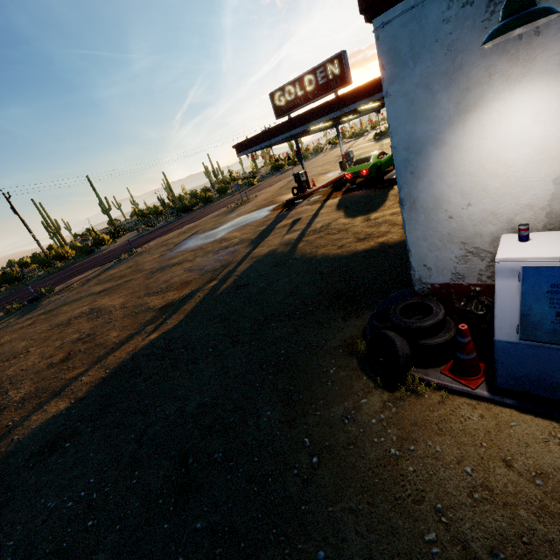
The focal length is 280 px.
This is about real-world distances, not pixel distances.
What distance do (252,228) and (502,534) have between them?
15.1 meters

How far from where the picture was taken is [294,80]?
54.7 feet

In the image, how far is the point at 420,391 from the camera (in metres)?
3.46

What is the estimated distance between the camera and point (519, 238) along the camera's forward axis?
289cm

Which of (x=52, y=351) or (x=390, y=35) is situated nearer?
(x=390, y=35)

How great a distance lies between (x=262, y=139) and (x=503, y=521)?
62.5 ft

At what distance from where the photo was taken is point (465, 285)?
3.71 meters

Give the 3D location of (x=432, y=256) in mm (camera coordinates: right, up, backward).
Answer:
(2064, 313, -3785)

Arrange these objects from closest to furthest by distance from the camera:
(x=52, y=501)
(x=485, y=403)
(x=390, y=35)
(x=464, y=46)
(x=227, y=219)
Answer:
(x=464, y=46) → (x=390, y=35) → (x=485, y=403) → (x=52, y=501) → (x=227, y=219)

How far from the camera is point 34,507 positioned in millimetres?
4086

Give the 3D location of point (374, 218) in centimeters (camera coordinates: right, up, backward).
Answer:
(358, 233, -1055)

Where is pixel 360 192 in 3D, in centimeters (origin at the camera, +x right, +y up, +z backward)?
(442, 476, -1530)

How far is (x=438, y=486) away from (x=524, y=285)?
81.4 inches

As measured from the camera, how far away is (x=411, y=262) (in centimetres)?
401

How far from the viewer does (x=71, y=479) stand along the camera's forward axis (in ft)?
14.2

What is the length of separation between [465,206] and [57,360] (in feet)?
35.9

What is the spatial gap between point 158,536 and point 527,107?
5.87m

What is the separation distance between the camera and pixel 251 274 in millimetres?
9680

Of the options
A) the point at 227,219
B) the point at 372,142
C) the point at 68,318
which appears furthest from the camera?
the point at 372,142

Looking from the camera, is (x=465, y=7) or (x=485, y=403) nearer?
(x=465, y=7)

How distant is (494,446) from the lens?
277 cm

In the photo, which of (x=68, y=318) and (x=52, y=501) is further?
(x=68, y=318)

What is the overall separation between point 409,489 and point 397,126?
3.88m
